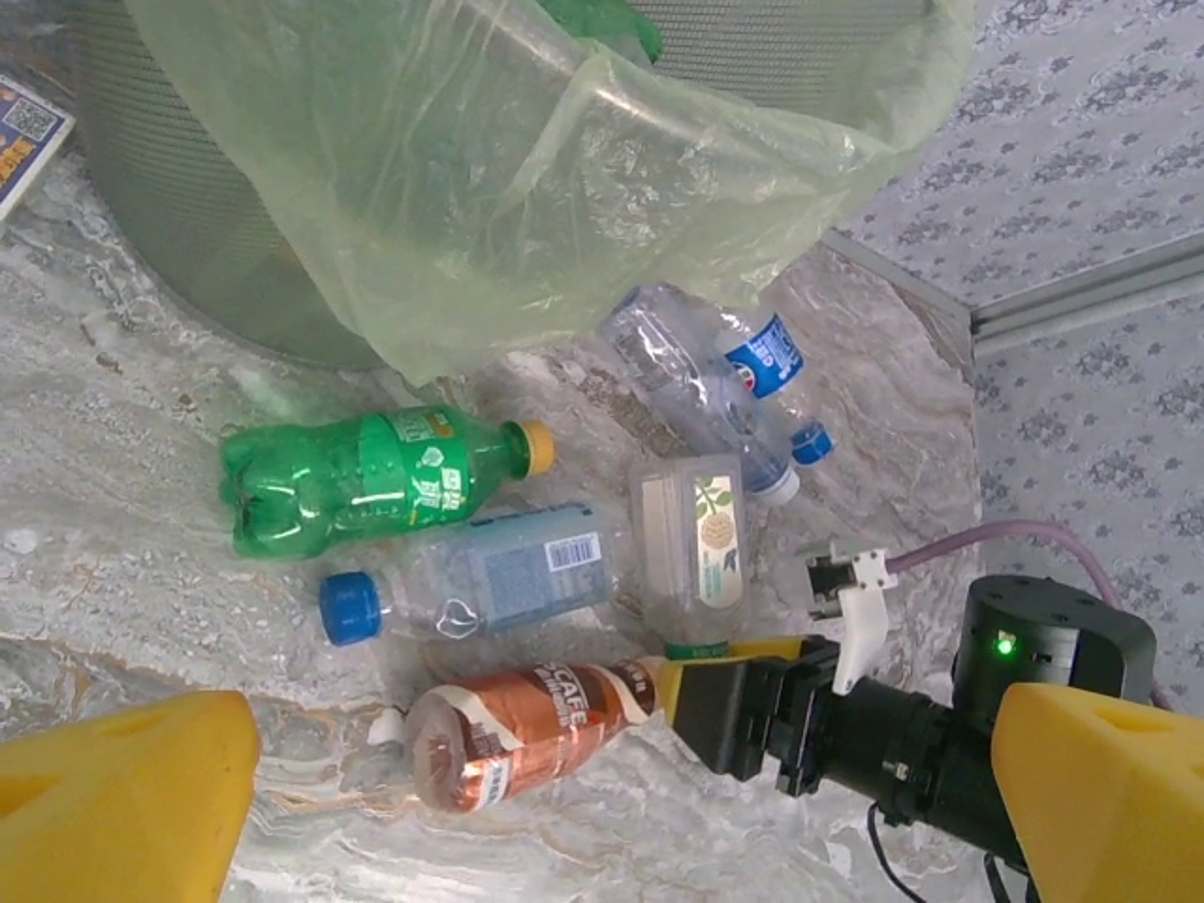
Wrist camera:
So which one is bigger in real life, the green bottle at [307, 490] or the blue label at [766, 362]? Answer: green bottle
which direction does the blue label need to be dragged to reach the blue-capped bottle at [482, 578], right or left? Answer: left
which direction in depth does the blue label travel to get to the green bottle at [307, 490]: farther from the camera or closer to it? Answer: closer
